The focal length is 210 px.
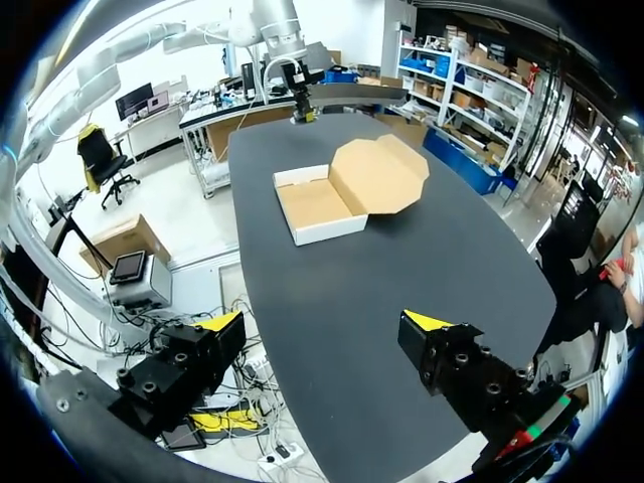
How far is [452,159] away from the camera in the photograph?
6.800ft

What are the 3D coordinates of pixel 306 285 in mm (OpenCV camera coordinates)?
(-29, 71, 341)

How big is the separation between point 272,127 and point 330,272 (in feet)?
2.395

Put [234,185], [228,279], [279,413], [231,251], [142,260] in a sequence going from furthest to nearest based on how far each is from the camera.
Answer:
[231,251], [228,279], [142,260], [279,413], [234,185]

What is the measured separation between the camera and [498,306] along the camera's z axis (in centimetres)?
30.6

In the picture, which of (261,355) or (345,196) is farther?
(261,355)

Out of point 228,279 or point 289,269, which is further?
point 228,279

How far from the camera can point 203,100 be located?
1.503 m

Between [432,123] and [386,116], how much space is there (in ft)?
2.816

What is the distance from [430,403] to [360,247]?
0.990 feet

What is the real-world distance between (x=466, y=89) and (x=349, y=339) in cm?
308.8

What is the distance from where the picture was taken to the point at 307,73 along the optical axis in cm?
43.8

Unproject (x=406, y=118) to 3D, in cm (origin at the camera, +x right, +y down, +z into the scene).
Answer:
(109.9, -165.8, 234.4)

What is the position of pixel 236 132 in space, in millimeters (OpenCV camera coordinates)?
(-376, -474, 775)

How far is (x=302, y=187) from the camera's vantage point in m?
0.507

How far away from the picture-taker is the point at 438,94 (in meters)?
2.202

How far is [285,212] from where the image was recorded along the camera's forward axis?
1.382 feet

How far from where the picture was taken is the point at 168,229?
4.615 feet

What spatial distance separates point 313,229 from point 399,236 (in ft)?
0.584

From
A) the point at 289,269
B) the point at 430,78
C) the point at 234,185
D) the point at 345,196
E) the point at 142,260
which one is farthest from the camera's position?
the point at 430,78

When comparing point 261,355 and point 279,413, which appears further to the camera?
point 261,355

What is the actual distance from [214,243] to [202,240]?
11.3 centimetres

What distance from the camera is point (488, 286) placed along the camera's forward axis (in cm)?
33.7
